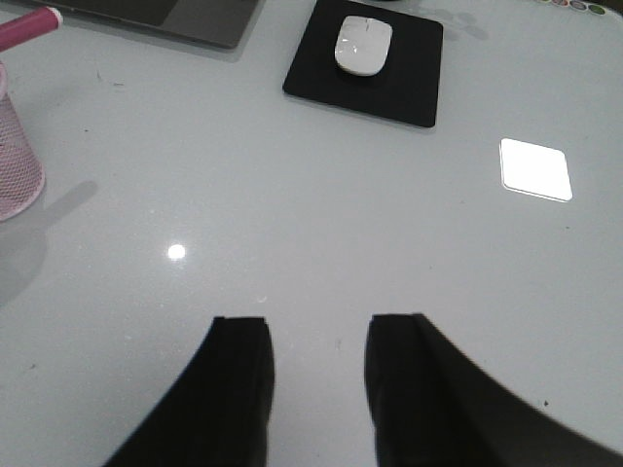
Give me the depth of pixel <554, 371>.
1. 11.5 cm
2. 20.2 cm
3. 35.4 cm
3
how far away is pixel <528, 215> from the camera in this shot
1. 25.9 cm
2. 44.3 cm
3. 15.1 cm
2
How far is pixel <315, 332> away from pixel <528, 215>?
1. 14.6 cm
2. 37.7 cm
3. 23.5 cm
3
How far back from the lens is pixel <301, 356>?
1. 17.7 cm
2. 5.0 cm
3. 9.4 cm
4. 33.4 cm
4
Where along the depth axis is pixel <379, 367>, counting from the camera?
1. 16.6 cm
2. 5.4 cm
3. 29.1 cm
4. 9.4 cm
4
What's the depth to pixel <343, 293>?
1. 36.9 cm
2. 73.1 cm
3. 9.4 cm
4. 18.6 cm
1
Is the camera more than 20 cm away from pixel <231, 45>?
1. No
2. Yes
2
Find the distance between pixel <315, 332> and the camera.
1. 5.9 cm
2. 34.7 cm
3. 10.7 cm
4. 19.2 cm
2
